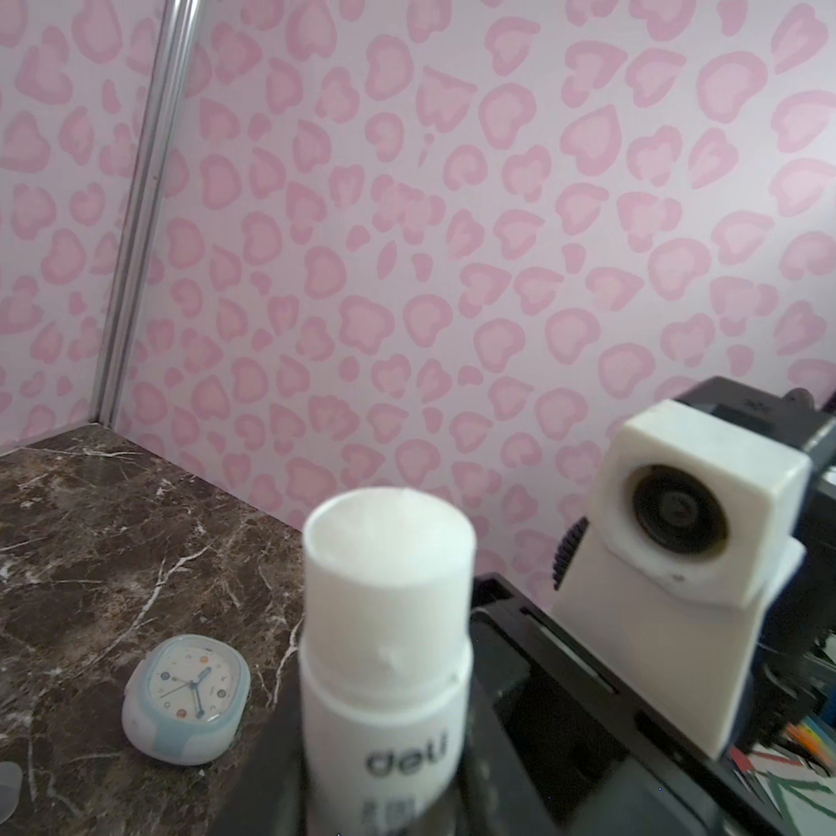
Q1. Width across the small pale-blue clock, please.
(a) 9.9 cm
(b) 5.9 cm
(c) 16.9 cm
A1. (a) 9.9 cm

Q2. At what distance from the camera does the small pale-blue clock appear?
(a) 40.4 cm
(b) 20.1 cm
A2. (a) 40.4 cm

